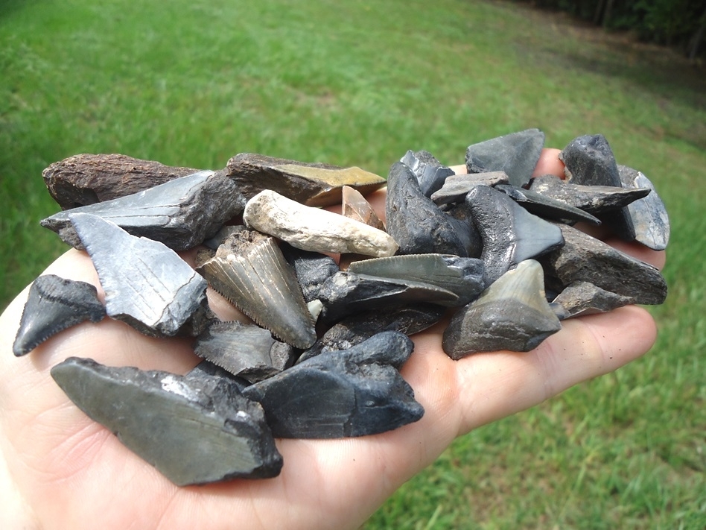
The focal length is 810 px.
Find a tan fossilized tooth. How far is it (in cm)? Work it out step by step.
Location: (314, 226)
Endpoints: (246, 207), (396, 250)
Apparent size = √((396 − 246)² + (250 − 207)²) = 156 px
Actual size ≈ 4.0 cm
Depth = focal length × actual size ÷ apparent size = 810 × 4.0 ÷ 156 = 20.8 cm
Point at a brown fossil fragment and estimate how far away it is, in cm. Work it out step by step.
Location: (104, 177)
Endpoints: (45, 182), (199, 170)
Apparent size = √((199 − 45)² + (182 − 170)²) = 154 px
Actual size ≈ 4.2 cm
Depth = focal length × actual size ÷ apparent size = 810 × 4.2 ÷ 154 = 22.1 cm
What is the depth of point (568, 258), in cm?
21.2
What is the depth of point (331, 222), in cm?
20.7
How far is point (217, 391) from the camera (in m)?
0.17
